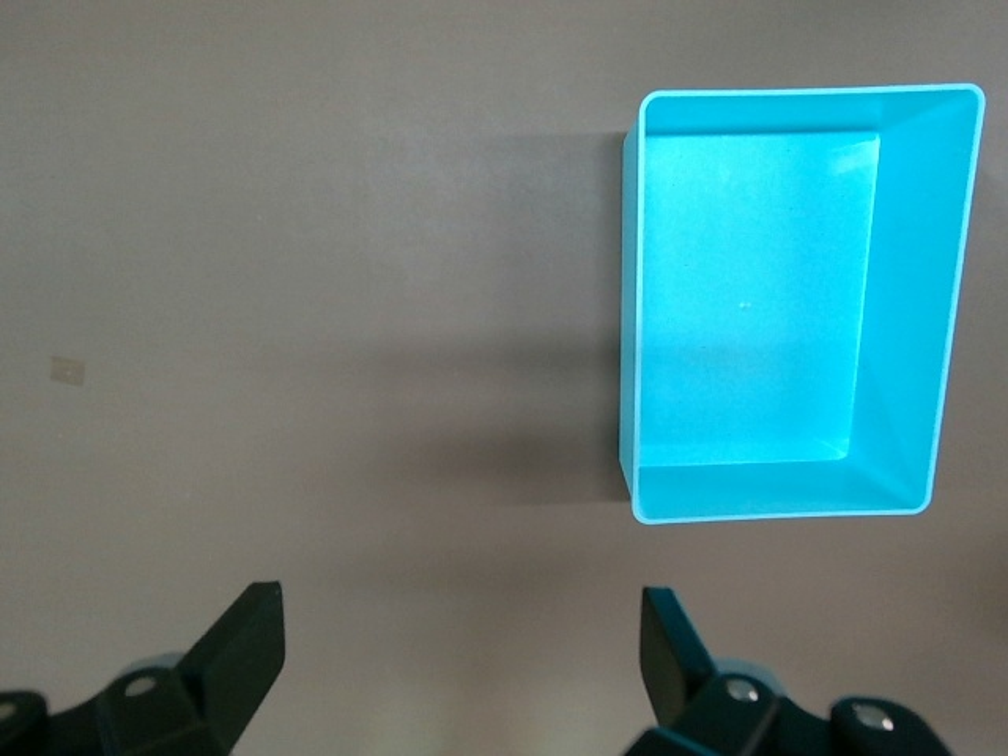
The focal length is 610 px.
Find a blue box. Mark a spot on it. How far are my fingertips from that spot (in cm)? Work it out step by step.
Where the fingertips would meet: at (467, 602), depth ≈ 16.4 cm
Blue box: at (796, 219), depth ≈ 52.8 cm
Ahead = object depth - fingertip depth = 52.8 - 16.4 = 36.4 cm
Right of the fingertips ≈ 26.2 cm
Down from the fingertips ≈ -20.0 cm
Distance = sqrt(ahead^2 + right^2 + down^2) = sqrt(36.4^2 + 26.2^2 + (-20.0)^2) = 49.1 cm
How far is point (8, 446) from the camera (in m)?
0.561
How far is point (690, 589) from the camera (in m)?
0.605
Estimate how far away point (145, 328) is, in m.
0.540
